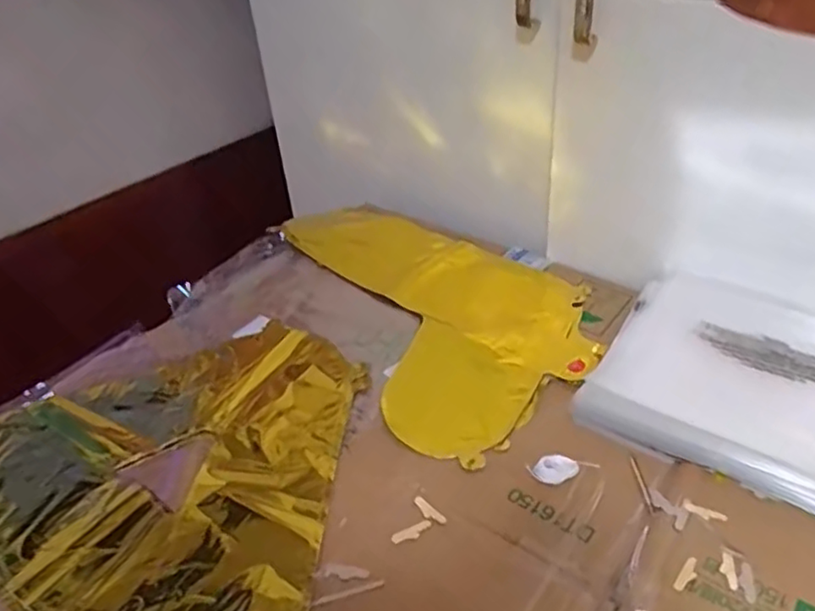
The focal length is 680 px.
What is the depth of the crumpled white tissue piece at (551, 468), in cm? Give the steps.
Edge pixels: (529, 470), (579, 470)
True size ≈ 3.6 cm
Apparent size = 579 − 529 = 50 px
Distance = focal length × true size ÷ apparent size = 680 × 3.6 ÷ 50 = 49.0 cm
